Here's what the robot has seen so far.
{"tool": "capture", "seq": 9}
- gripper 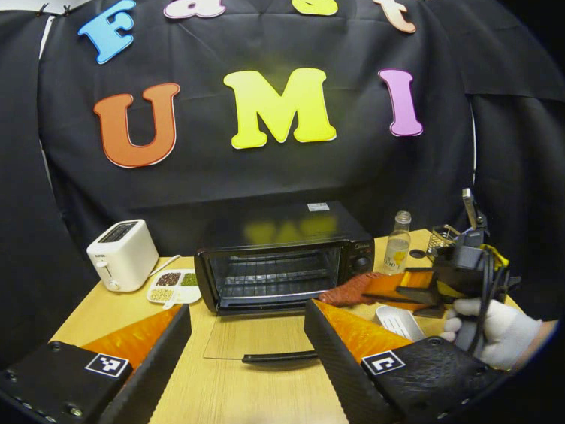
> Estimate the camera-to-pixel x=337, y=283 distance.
About 0.437 m
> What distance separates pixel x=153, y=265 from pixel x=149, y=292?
About 0.139 m
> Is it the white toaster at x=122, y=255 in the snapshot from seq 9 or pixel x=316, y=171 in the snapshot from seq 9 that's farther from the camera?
Pixel x=316, y=171 in the snapshot from seq 9
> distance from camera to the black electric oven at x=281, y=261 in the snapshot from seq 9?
About 0.574 m
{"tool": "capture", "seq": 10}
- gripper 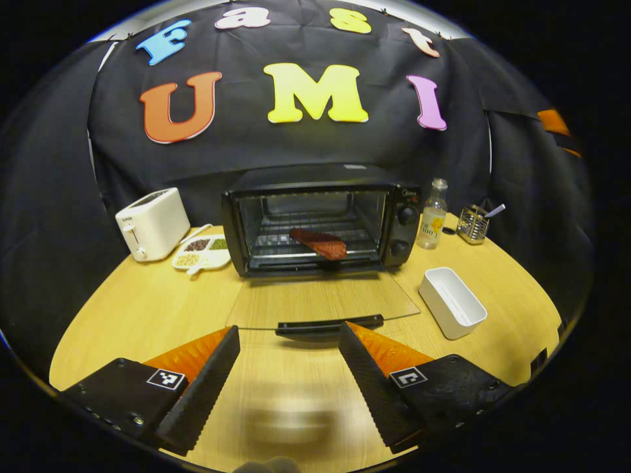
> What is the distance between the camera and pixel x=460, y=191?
About 0.752 m
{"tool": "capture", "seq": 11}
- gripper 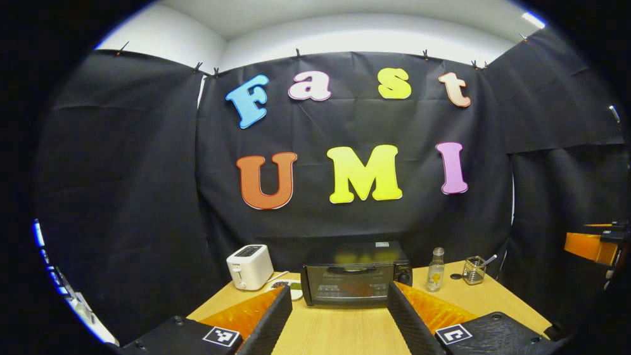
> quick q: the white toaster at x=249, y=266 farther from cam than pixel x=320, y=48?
Nope
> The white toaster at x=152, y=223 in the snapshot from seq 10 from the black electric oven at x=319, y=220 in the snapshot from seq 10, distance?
About 0.398 m
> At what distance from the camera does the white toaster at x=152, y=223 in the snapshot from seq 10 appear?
About 0.369 m
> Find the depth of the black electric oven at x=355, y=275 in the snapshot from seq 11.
About 0.496 m
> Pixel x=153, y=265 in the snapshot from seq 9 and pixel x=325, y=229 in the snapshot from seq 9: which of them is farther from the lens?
Pixel x=153, y=265 in the snapshot from seq 9
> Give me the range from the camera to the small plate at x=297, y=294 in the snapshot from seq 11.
About 0.587 m
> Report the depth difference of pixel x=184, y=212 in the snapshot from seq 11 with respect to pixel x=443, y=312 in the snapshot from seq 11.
About 0.721 m
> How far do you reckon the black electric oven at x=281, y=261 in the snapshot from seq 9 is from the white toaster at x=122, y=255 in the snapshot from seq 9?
About 0.386 m
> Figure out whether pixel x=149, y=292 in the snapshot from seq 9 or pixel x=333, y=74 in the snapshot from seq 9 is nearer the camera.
Pixel x=149, y=292 in the snapshot from seq 9
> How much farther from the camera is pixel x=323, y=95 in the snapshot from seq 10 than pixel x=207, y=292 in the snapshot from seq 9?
0.112 m
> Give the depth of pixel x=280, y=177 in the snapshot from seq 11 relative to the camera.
About 0.936 m
